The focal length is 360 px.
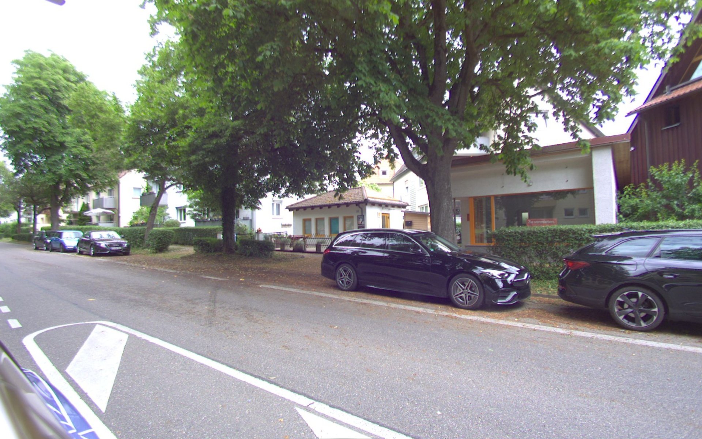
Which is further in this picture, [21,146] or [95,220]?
[95,220]

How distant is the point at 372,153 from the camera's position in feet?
50.8

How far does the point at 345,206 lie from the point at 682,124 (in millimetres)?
15127

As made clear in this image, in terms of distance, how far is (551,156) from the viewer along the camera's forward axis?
12.7m

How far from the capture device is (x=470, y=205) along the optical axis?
1481 centimetres

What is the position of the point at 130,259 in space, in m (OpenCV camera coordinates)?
(-10.92, 2.01, 18.53)

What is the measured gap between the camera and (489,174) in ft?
47.2

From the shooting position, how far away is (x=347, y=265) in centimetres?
831

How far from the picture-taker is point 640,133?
14150 millimetres

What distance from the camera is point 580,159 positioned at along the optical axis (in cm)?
1249

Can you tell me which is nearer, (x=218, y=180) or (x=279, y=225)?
(x=218, y=180)

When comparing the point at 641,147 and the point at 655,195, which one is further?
the point at 641,147

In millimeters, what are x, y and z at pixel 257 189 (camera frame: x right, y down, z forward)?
(-4584, -1450, 18969)

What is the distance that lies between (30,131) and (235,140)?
26.8 m

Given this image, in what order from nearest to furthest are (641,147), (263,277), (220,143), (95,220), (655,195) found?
1. (263,277)
2. (220,143)
3. (655,195)
4. (641,147)
5. (95,220)

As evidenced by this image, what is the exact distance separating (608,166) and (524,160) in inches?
176

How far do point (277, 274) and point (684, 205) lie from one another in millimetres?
13181

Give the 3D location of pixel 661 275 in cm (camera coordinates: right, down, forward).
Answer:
(441, 78, 508)

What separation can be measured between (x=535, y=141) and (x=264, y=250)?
1102cm

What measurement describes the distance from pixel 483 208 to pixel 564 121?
775 cm

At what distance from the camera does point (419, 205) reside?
3113 cm

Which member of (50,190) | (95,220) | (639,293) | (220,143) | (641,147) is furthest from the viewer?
(95,220)

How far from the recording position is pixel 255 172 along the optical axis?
16906 mm
